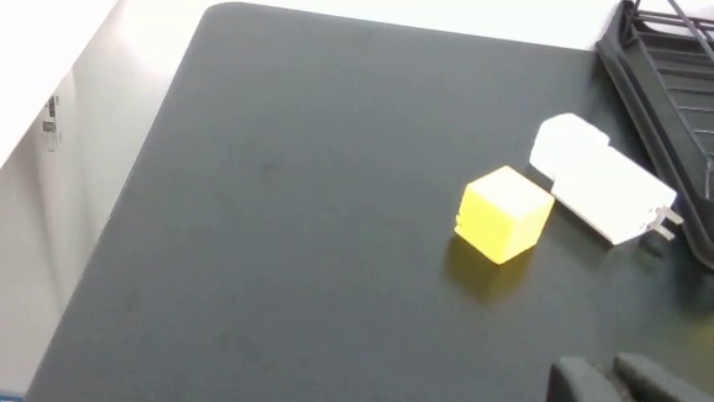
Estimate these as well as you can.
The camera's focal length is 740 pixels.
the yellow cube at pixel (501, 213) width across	53 mm
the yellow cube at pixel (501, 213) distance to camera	416 mm
